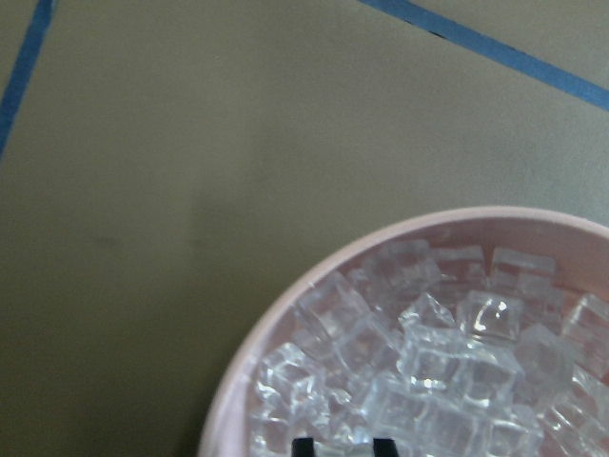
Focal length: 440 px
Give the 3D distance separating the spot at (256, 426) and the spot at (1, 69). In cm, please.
21.9 centimetres
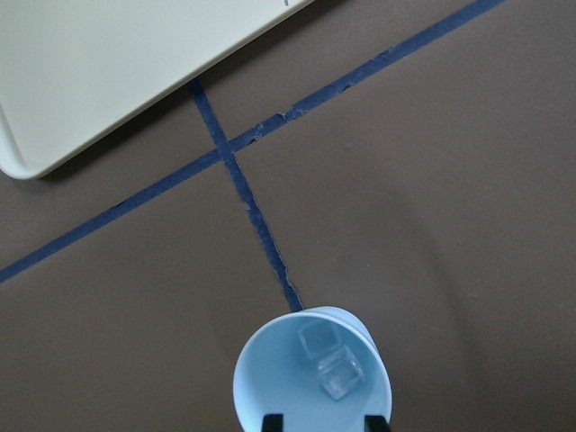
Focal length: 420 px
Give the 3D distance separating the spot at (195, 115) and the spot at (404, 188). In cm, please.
16.0 centimetres
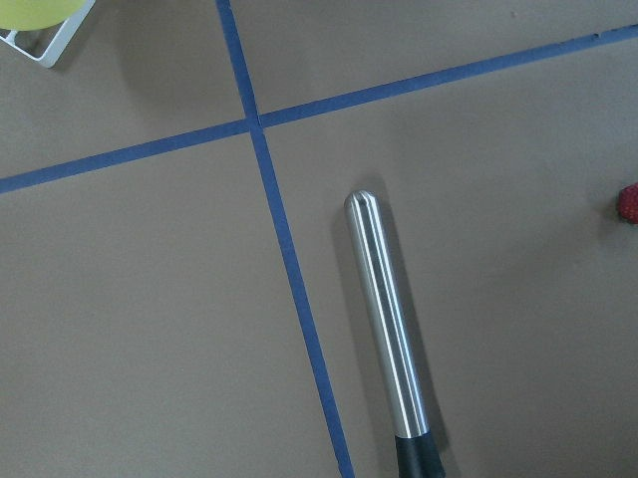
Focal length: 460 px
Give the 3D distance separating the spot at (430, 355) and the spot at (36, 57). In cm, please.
34.8 centimetres
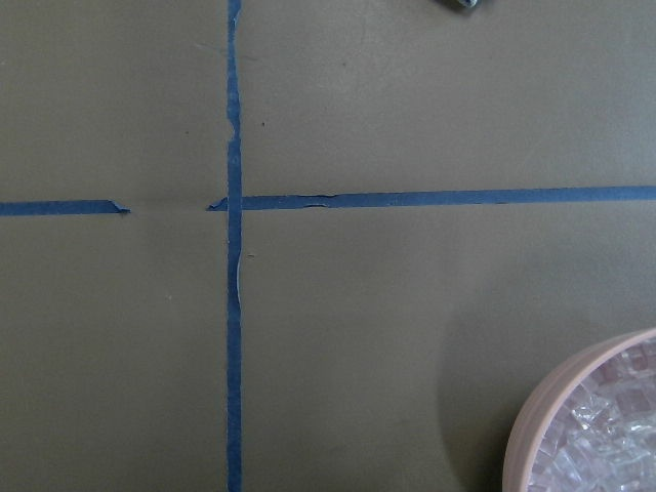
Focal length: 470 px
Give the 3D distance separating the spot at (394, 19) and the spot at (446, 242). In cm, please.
17.0 centimetres
